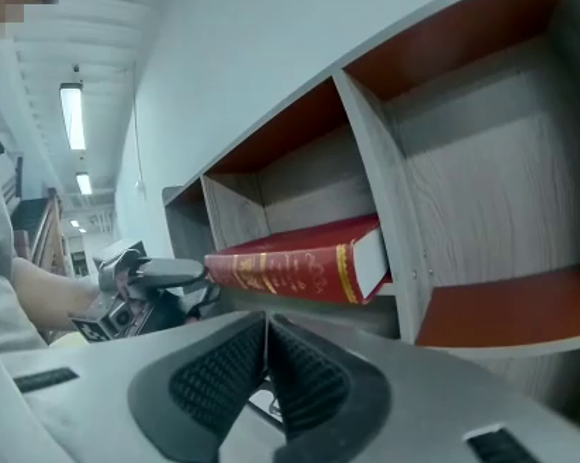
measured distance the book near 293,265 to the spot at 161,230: 119.9 cm
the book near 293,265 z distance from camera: 18.7 cm
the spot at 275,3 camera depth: 32.4 cm
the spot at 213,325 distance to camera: 8.8 cm
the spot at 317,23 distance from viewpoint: 28.6 cm
